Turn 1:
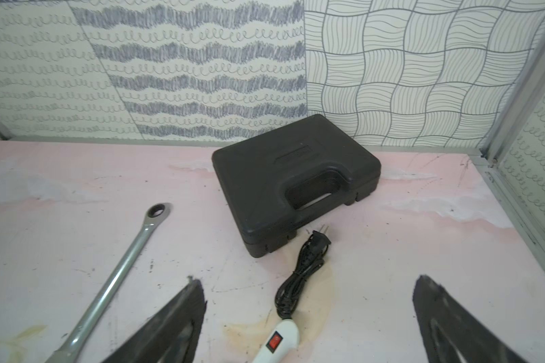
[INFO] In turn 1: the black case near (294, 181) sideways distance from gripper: Left 2 centimeters
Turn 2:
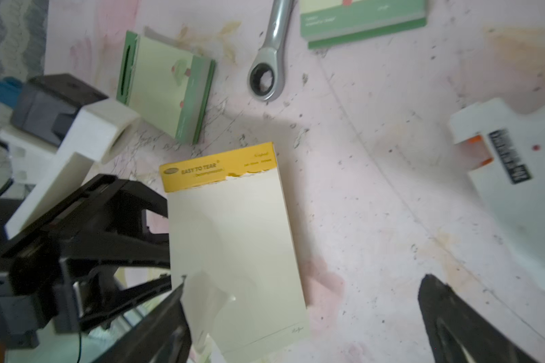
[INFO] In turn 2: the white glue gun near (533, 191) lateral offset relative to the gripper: Right 12 centimeters
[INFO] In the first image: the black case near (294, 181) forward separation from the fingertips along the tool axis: 23 centimeters
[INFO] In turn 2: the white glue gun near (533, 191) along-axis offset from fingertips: 4 centimeters
